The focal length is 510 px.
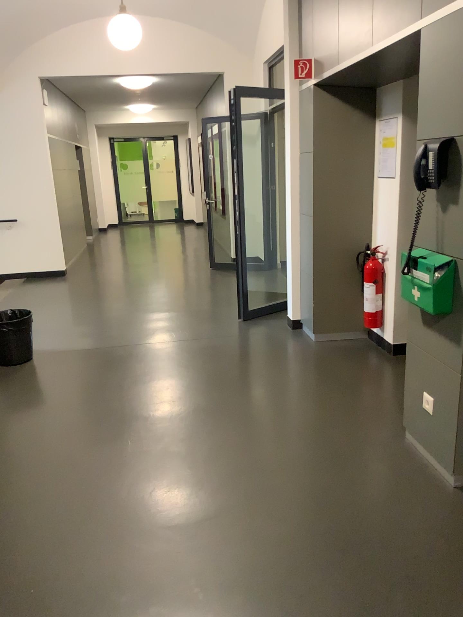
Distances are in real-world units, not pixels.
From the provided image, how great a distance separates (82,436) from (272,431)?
1.12 metres

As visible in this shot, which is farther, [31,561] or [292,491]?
[292,491]

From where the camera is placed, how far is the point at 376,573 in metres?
1.94

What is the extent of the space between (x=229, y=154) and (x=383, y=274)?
1.85 metres

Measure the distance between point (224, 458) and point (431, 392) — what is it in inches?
43.8

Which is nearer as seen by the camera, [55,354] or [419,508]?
[419,508]

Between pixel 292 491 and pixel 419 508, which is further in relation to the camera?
pixel 292 491

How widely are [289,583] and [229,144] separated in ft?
12.6

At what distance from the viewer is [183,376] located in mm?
3842

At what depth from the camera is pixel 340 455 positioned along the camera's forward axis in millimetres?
2723

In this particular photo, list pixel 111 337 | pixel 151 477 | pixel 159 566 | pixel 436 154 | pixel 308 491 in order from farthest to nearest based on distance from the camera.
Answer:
pixel 111 337
pixel 151 477
pixel 308 491
pixel 436 154
pixel 159 566

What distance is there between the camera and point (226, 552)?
6.82 ft

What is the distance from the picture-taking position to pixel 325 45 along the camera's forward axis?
11.6 feet

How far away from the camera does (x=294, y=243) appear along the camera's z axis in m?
4.50

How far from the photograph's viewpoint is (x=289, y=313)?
4.91m

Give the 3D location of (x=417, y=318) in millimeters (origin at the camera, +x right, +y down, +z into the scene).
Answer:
(904, 80, 2484)

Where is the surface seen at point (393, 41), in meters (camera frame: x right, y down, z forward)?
(0.81, -1.31, 2.57)

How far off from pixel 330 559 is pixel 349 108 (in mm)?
3239

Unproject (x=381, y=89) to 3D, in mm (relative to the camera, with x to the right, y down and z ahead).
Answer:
(1124, -1588, 3830)

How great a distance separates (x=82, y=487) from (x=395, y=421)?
1788 millimetres

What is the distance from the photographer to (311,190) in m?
4.15

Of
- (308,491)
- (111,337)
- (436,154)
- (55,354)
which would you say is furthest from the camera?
(111,337)

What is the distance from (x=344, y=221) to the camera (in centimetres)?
422
